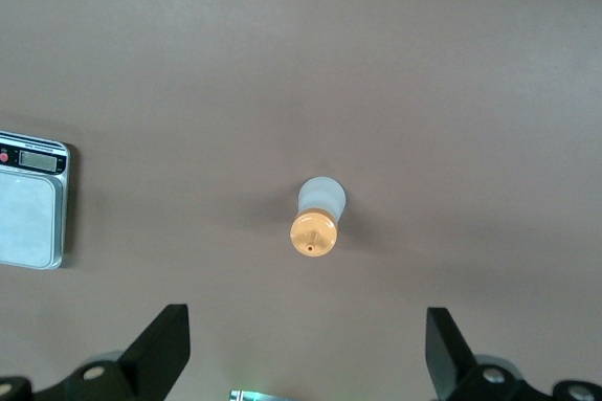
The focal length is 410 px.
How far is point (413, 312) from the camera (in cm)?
64.6
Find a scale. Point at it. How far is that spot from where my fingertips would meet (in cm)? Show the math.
Where the fingertips would meet: at (310, 315), depth ≈ 16.4 cm
Scale: at (34, 163), depth ≈ 59.3 cm
Forward = object depth − fingertip depth = 59.3 − 16.4 = 42.9 cm
Right of the fingertips ≈ -43.8 cm
Down from the fingertips ≈ -6.6 cm
Distance = √(forward² + right² + down²) = √(42.9² + (-43.8)² + (-6.6)²) = 61.7 cm
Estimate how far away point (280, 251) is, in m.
0.63
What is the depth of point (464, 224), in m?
0.61
